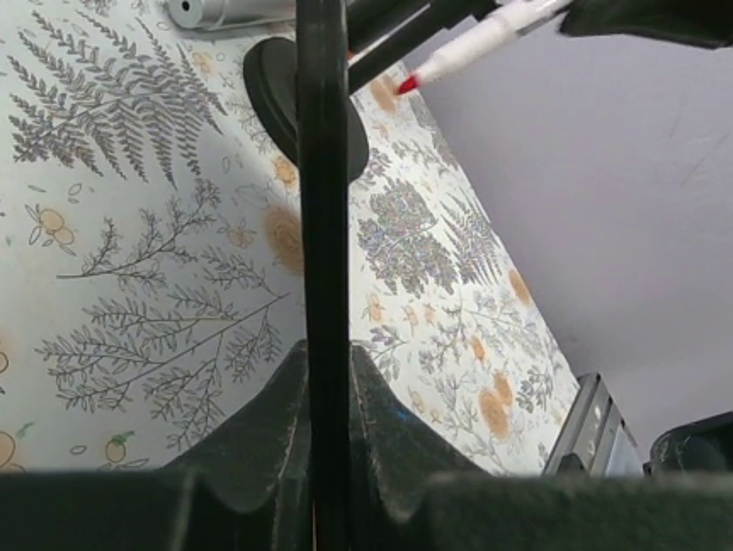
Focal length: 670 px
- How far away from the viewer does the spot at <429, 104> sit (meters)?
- 0.769 m
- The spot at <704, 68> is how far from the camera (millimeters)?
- 652 mm
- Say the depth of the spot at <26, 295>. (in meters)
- 0.233 m
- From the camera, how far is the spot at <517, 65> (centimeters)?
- 72.3 cm
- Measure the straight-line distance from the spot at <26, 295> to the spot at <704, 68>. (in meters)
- 0.647 m
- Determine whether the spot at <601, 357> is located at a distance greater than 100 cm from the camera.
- no
